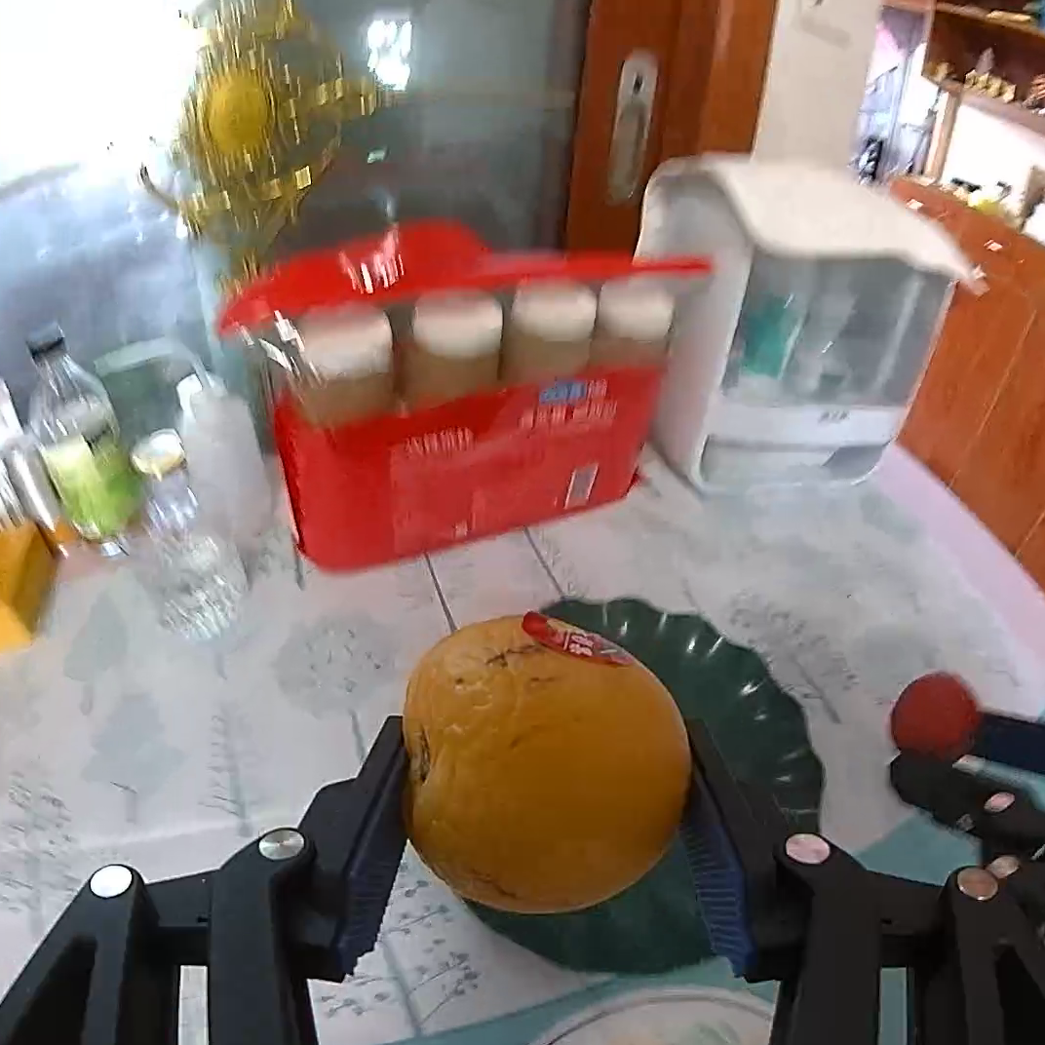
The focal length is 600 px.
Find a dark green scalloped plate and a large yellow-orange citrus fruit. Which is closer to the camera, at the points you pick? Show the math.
Dark green scalloped plate: pixel (720, 683), depth ≈ 37.7 cm
Large yellow-orange citrus fruit: pixel (547, 784), depth ≈ 9.0 cm
Depths: 9.0 < 37.7
Answer: large yellow-orange citrus fruit
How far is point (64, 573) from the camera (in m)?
0.410
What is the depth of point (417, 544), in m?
0.438
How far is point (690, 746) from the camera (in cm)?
10.8
